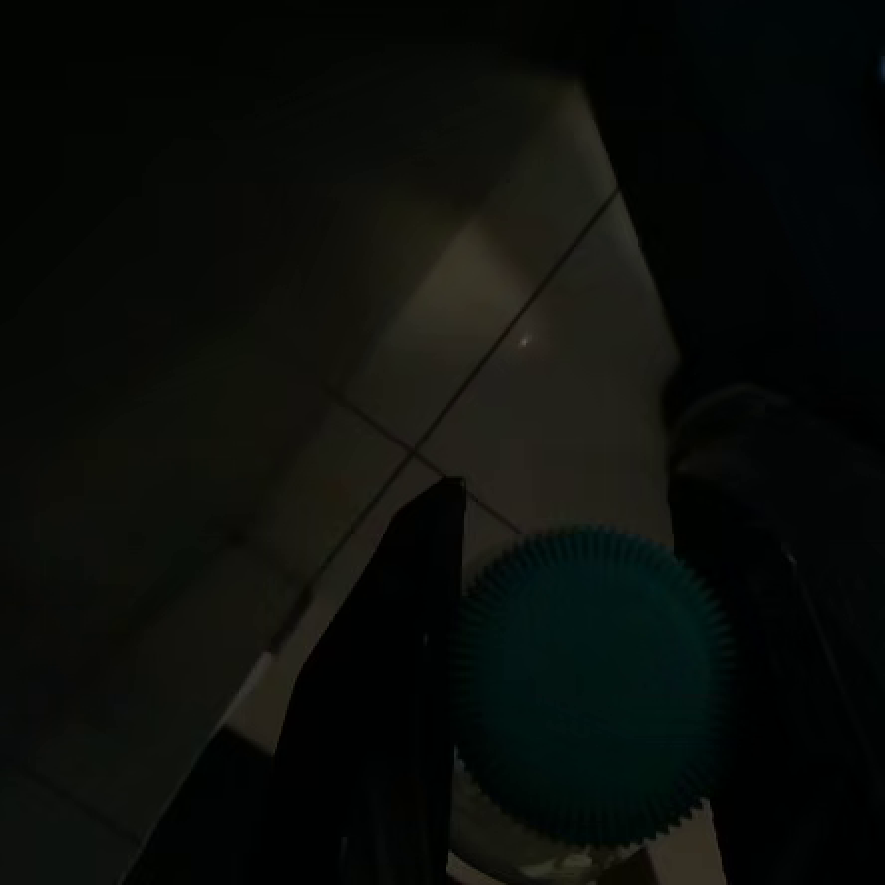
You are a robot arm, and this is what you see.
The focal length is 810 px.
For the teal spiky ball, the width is 2.6 cm.
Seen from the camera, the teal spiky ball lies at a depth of 7.8 cm.
